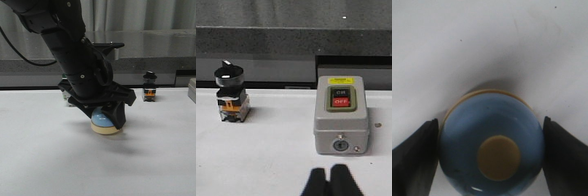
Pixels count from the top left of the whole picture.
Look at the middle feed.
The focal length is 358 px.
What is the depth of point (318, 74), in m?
0.523
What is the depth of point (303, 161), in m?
0.387
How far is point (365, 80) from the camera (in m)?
0.523
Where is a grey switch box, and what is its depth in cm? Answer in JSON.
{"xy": [342, 114], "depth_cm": 37.6}
